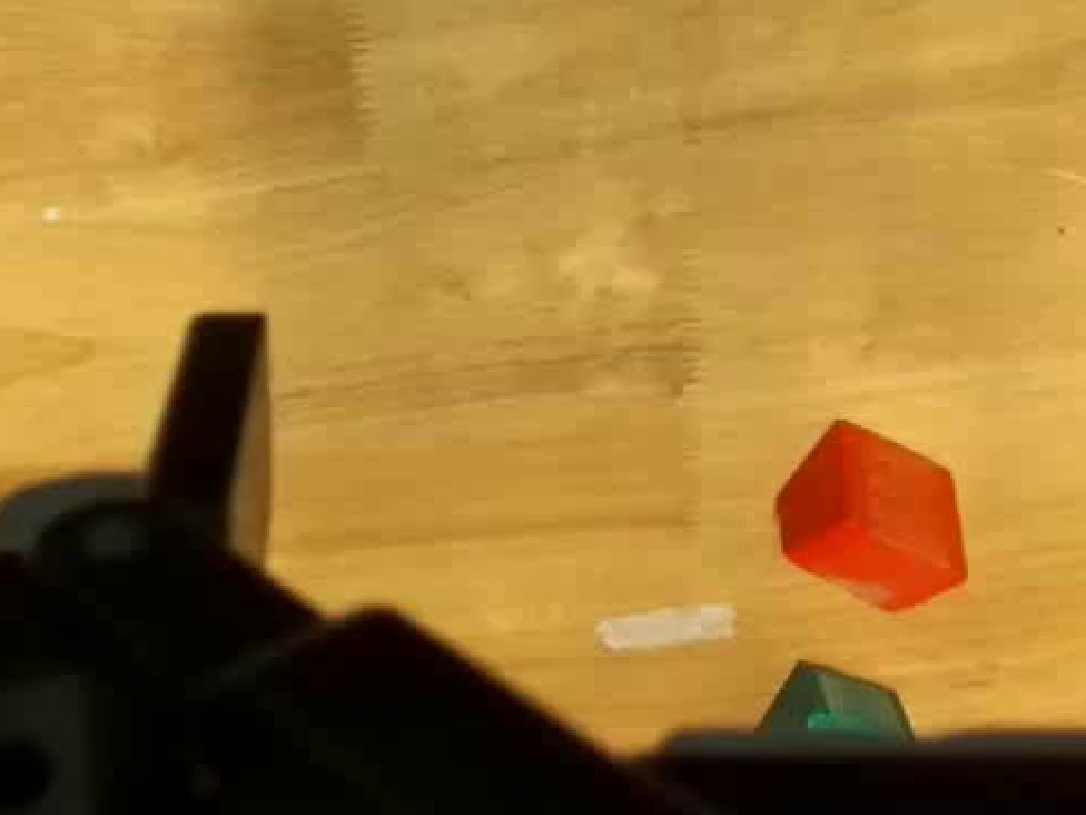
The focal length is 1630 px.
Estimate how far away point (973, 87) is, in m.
0.424
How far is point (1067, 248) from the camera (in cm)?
44.1
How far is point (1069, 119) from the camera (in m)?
0.427
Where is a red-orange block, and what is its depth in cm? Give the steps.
Pixel: (866, 506)
Edges: (792, 476), (964, 564)
Span in the image = √((964 − 792)² + (564 − 476)²) = 193 px
True span ≈ 5.2 cm
Distance from the camera = focal length × true span / span in the image = 1630 × 5.2 / 193 = 43.9 cm
